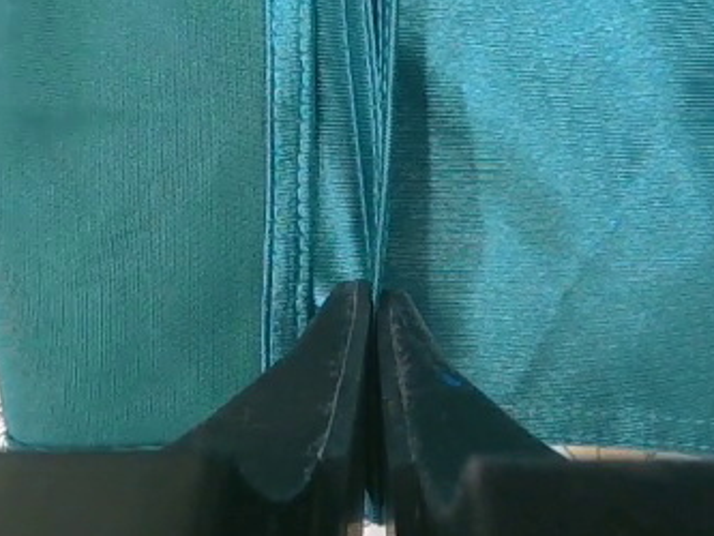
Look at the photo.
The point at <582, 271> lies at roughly 16 cm from the camera.
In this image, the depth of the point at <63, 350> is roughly 17 cm.
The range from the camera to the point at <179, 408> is 17 cm.
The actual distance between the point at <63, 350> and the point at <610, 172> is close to 11 cm.
